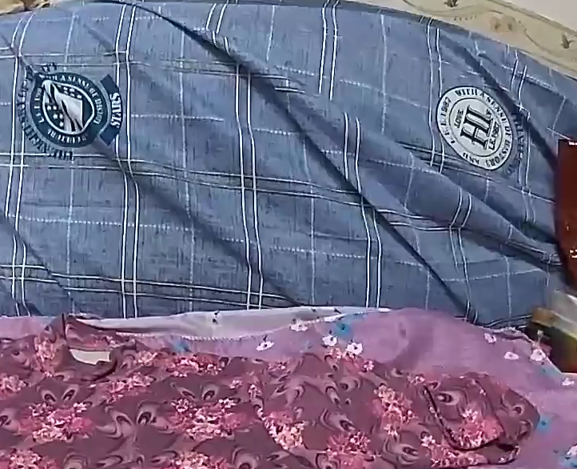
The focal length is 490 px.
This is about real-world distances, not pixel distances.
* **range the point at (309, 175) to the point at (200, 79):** 18.2 cm
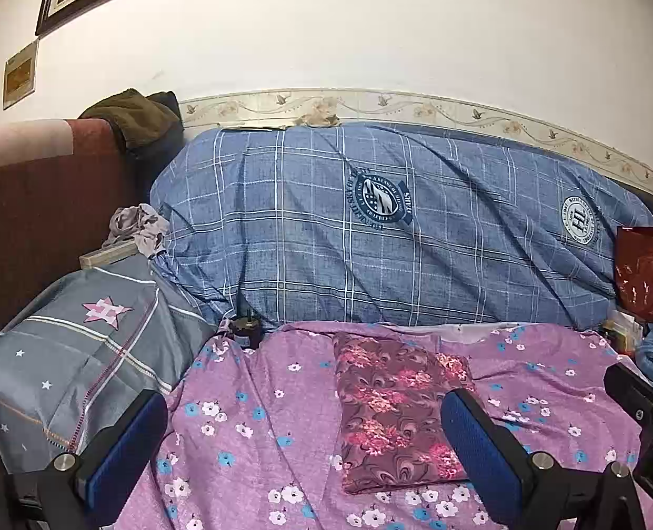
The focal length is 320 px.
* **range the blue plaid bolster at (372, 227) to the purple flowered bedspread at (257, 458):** 49.6 cm
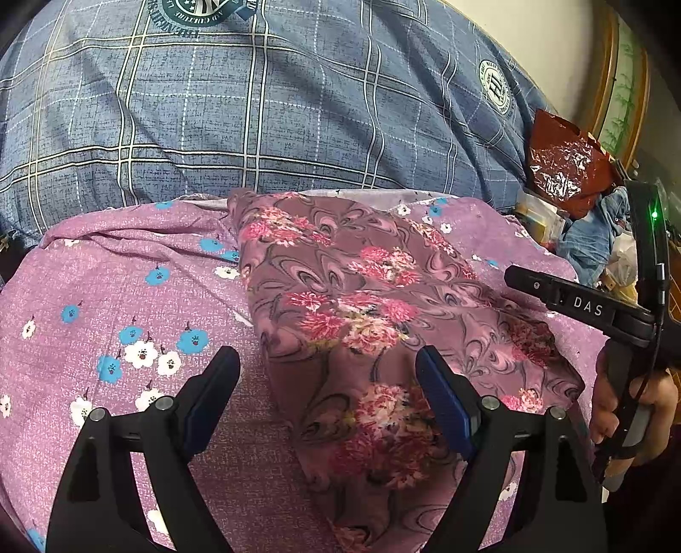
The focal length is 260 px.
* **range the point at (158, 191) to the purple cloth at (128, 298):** 12.5 cm
